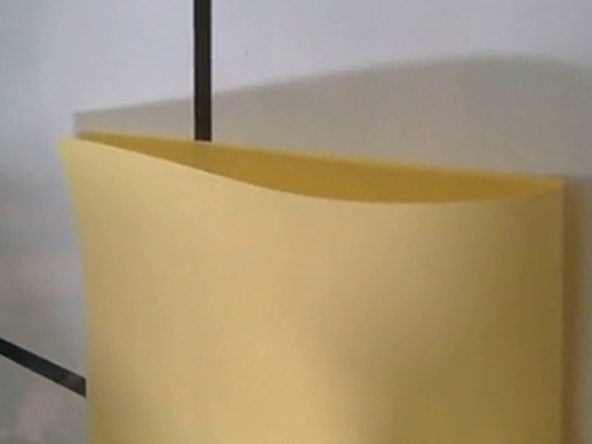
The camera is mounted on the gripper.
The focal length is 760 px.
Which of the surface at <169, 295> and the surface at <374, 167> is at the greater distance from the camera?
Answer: The more distant is the surface at <169, 295>.
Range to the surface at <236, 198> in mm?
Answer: Roughly 98 mm from the viewpoint.
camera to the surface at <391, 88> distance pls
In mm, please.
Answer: Looks like 84 mm.
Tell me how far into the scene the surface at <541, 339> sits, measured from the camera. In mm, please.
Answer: 71 mm.
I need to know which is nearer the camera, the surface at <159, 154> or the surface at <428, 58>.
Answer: The nearer one is the surface at <428, 58>.
